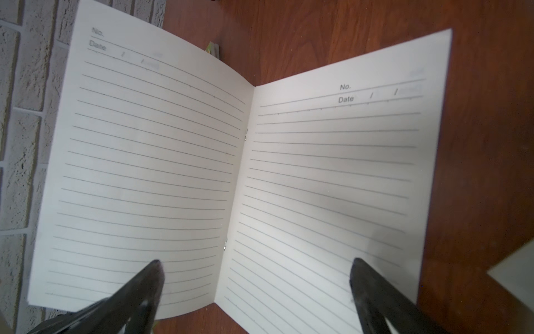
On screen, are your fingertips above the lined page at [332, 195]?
No.
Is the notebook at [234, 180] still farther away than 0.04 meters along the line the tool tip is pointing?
Yes
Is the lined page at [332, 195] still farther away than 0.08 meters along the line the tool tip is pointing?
No
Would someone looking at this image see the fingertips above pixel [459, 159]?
No.
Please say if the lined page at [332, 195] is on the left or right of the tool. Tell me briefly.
Compared with the jaws, the lined page at [332, 195] is off to the right.
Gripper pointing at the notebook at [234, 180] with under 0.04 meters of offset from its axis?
Yes
